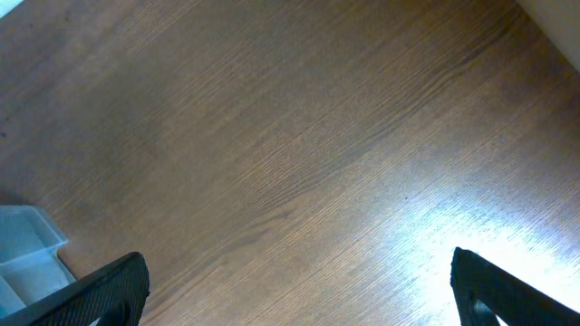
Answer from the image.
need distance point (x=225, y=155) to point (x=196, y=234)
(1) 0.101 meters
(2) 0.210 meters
(1)
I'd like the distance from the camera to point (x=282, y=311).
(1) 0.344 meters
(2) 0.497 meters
(1)
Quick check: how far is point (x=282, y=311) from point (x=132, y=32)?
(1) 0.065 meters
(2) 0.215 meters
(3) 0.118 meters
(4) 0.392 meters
(4)
